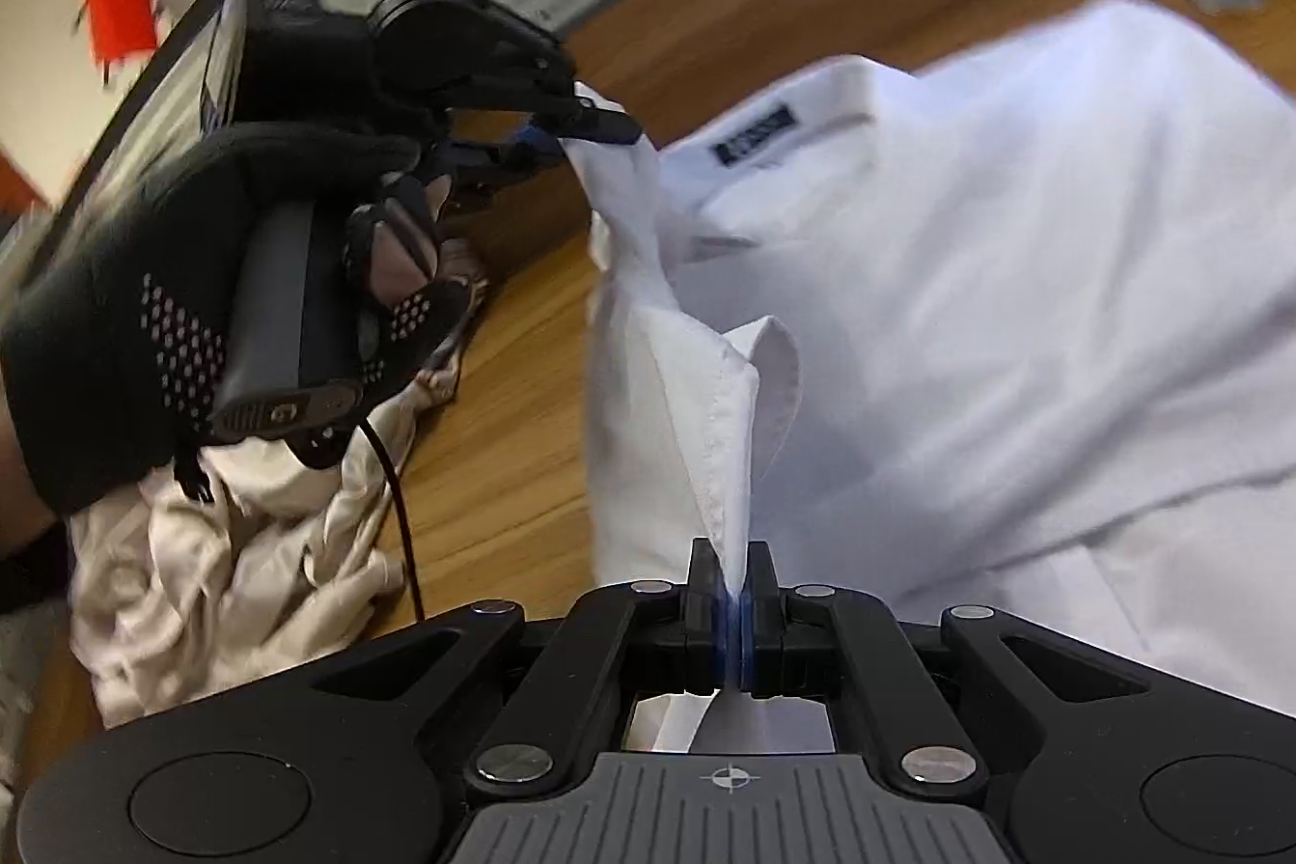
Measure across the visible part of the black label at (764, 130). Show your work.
Physical size ≈ 5.8 cm
Opposite edges: (717, 159), (794, 113)
Size in the image = √((794 − 717)² + (159 − 113)²) = 90 px
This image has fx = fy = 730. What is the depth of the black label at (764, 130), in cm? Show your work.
Depth = focal length × physical size ÷ size in the image = 730 × 5.8 ÷ 90 = 47.0 cm
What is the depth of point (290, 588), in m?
0.439
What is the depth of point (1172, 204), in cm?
24.9
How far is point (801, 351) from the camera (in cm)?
29.2
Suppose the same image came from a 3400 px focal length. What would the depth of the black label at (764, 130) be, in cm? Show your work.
Depth = focal length × physical size ÷ size in the image = 3400 × 5.8 ÷ 90 = 219.1 cm
